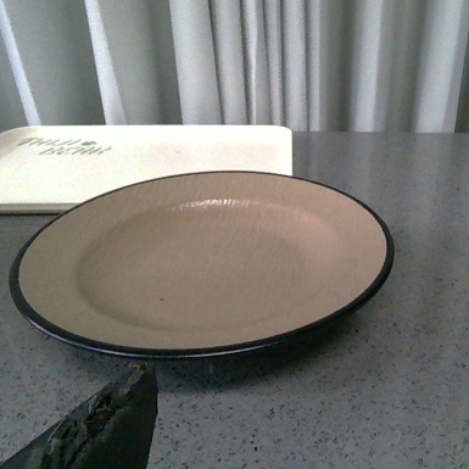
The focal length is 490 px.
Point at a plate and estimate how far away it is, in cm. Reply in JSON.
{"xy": [190, 266], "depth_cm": 33.2}
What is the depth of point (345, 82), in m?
0.70
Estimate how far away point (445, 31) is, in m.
0.65
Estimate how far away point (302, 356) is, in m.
0.28
